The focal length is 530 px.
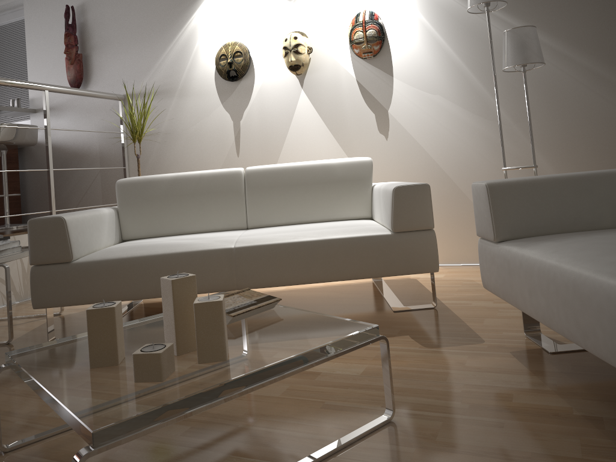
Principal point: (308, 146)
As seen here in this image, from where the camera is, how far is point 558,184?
1787 millimetres

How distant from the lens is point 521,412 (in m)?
1.35

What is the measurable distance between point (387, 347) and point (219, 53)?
3.13 meters

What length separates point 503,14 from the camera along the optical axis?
129 inches

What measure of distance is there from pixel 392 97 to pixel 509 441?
2563 mm

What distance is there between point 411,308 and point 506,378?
2.86 ft

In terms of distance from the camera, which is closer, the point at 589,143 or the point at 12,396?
the point at 12,396

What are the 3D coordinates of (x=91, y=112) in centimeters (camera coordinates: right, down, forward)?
(-194, -30, 471)

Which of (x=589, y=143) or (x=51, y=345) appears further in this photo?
(x=589, y=143)

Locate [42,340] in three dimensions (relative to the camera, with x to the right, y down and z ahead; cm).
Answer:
(-124, 91, 246)

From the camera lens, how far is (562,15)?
3148 mm

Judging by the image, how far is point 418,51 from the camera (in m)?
3.50

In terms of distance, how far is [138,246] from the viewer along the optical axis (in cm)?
244

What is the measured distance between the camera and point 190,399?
102cm

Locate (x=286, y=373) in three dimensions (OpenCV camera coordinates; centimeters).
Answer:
(-5, 50, 117)

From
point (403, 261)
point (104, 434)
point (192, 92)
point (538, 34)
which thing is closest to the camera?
point (104, 434)

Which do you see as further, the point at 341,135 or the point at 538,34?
the point at 341,135

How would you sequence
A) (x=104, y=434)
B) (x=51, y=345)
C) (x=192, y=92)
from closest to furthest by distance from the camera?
1. (x=104, y=434)
2. (x=51, y=345)
3. (x=192, y=92)

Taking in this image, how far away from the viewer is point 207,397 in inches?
40.9

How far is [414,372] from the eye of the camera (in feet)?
5.52

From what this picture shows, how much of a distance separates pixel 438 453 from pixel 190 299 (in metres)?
0.67

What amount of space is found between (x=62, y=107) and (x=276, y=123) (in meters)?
2.23

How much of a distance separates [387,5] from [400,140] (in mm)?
929
